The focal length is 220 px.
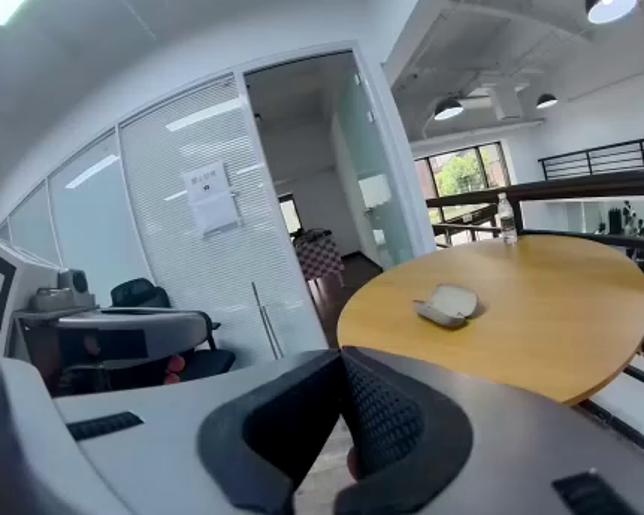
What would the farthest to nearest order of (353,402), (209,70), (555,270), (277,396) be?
(209,70) > (555,270) > (353,402) > (277,396)

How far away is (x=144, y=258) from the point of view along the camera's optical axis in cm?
149.0

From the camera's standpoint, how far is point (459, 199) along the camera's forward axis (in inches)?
50.01

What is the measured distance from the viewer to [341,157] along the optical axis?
3.41 meters

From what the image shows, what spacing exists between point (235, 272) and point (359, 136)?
157.9cm

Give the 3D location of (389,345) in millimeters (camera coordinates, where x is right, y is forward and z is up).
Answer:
(167, 544, -228)

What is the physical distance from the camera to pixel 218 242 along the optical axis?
152.4cm

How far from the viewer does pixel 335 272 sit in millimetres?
3140

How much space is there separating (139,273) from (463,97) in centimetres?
507.8

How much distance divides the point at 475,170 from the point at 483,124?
1.28m

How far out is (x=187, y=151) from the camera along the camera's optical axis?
4.571 feet

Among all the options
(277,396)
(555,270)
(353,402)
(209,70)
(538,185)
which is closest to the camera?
(277,396)

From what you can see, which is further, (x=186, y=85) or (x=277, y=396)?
(x=186, y=85)

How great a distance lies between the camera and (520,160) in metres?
4.15

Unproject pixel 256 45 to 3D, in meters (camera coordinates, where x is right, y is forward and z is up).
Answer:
(-0.537, 1.251, 1.557)

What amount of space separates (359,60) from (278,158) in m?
2.85

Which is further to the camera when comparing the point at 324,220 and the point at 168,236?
the point at 324,220

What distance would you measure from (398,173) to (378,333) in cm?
125.7

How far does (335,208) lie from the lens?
4.35 m

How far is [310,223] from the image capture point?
442.3 centimetres

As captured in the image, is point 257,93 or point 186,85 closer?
point 186,85

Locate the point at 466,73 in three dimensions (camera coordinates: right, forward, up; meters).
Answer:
(2.821, 3.077, 3.632)

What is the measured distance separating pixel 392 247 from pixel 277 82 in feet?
9.11
